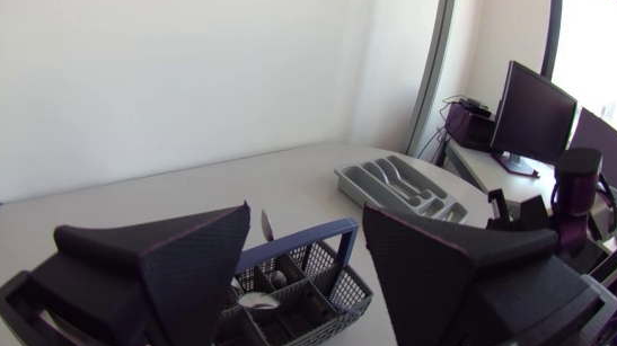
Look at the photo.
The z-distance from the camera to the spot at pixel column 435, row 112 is 58.6in.
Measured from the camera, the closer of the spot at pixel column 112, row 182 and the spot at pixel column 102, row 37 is the spot at pixel column 102, row 37.
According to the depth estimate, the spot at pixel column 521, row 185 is 37.7in from the camera.
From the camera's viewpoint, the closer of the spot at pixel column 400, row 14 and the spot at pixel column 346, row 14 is the spot at pixel column 346, row 14.
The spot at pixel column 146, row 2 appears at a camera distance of 15.9in.
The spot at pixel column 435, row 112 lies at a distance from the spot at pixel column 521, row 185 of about 29.6in.
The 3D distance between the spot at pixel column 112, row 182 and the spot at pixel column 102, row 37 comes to 15.4in.
